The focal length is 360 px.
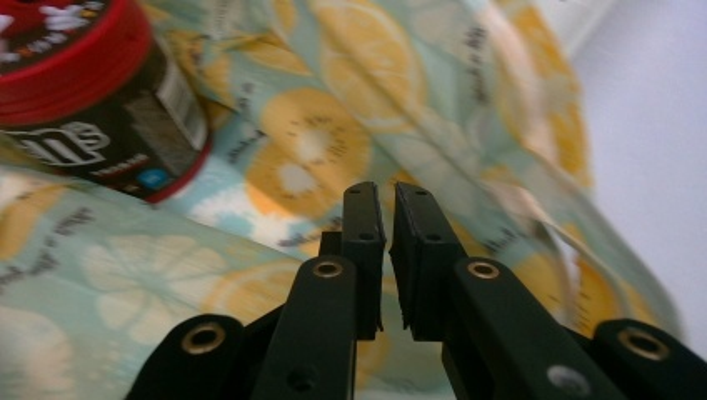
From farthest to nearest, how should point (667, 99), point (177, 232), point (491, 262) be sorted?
1. point (667, 99)
2. point (177, 232)
3. point (491, 262)

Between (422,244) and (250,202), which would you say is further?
(250,202)

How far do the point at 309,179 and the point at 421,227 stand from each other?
90mm

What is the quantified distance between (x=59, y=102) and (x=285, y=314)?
0.10 meters

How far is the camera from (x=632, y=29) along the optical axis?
7.85 inches

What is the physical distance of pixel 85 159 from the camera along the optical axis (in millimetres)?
128

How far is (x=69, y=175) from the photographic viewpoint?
12.8cm

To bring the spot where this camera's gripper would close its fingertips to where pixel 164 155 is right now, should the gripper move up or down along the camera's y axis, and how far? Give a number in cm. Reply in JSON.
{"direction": "up", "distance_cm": 2.7}

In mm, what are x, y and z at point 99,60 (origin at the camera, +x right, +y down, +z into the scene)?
(-76, -42, 108)

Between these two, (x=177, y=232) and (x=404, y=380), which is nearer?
(x=404, y=380)

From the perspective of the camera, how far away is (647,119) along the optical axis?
0.560 feet

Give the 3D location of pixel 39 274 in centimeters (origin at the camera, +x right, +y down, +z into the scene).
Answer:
(-9.8, 2.3, 11.3)

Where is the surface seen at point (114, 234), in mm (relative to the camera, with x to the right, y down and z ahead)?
(-81, 11, 123)

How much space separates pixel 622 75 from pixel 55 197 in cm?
25.6

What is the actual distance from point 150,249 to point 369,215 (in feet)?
0.27

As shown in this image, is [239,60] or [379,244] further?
[239,60]

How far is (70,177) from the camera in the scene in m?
0.13

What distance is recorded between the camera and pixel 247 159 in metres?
0.17

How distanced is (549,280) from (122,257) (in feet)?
0.44

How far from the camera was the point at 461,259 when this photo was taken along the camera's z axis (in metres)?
0.08

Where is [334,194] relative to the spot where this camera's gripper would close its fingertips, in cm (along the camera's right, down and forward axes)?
(-1.7, -1.1, 4.4)

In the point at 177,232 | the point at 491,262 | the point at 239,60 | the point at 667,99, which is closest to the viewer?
the point at 491,262

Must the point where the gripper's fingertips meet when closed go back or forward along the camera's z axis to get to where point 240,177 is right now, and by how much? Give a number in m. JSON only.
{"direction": "forward", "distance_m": 0.054}

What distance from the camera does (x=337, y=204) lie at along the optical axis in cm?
15.7

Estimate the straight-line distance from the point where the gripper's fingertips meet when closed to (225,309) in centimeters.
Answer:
5.5

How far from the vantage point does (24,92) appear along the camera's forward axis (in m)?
0.10
